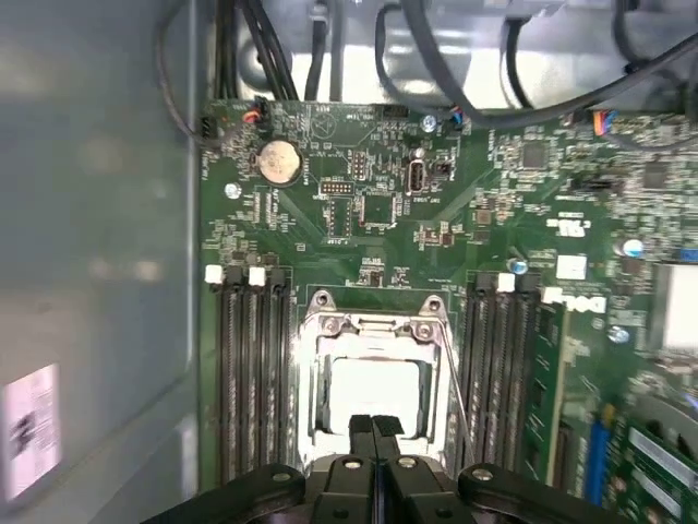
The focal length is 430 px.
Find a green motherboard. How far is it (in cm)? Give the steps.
Position in the image: (345, 212)
Opposite edges: (200, 293), (655, 304)
Apparent size = sqrt((655 - 200)^2 + (304 - 293)^2) = 455 px
Physical size ≈ 22.9 cm
Distance from the camera = focal length * physical size / apparent size = 430 * 22.9 / 455 = 21.6 cm
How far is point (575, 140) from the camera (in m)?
0.208
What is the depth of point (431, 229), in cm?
21.5
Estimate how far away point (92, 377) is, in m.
0.139
